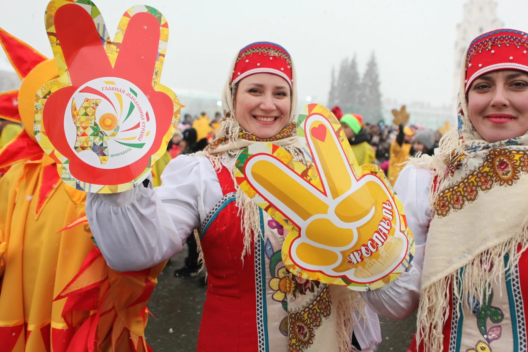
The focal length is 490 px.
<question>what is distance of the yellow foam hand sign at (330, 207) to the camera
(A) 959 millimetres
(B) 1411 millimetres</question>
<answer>(A) 959 millimetres</answer>
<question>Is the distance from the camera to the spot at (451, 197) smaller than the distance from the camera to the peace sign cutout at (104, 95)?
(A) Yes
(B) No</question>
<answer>(B) No</answer>
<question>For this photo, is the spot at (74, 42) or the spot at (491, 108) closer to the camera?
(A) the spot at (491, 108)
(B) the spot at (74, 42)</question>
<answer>(B) the spot at (74, 42)</answer>
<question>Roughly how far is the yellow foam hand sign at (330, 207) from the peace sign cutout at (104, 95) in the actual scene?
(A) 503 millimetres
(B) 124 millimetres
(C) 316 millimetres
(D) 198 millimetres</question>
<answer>(A) 503 millimetres</answer>
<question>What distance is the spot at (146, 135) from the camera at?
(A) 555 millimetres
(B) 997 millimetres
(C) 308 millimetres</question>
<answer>(B) 997 millimetres</answer>
